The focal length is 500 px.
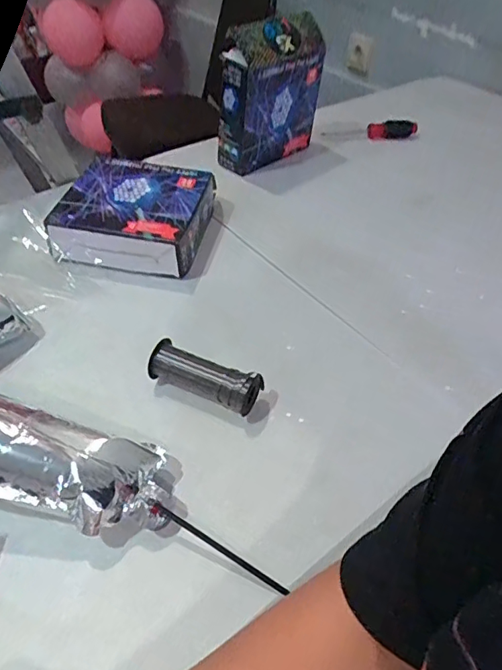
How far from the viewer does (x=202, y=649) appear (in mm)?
388

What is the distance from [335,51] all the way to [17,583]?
62.66 inches

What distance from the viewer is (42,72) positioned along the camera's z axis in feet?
6.55

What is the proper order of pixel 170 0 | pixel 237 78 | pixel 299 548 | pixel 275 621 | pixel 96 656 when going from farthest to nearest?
pixel 170 0 > pixel 237 78 > pixel 299 548 > pixel 96 656 > pixel 275 621

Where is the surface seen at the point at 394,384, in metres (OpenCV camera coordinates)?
(0.172, 0.059, 0.591)

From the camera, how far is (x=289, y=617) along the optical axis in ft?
1.00

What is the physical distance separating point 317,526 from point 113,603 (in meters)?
0.19

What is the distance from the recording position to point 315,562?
43.8 cm

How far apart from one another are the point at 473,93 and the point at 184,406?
107.5 cm

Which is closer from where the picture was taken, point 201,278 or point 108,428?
point 108,428

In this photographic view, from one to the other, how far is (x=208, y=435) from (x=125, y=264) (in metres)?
0.29

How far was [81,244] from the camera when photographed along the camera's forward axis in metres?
0.68

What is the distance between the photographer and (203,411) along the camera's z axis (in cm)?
54.5

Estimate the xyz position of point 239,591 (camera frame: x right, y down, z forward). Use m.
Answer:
(-0.010, 0.218, 0.414)

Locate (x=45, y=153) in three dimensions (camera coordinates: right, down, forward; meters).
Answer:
(-0.342, -0.301, 0.838)

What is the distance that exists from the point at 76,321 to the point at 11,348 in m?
0.09

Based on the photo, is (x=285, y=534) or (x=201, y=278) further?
(x=201, y=278)

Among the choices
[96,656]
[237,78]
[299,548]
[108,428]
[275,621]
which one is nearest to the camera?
[275,621]

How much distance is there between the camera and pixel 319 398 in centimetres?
57.2

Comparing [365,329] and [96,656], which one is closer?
[96,656]

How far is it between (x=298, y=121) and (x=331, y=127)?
0.09m

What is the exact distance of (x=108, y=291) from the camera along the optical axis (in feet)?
2.27

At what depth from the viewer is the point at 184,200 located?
2.349 ft
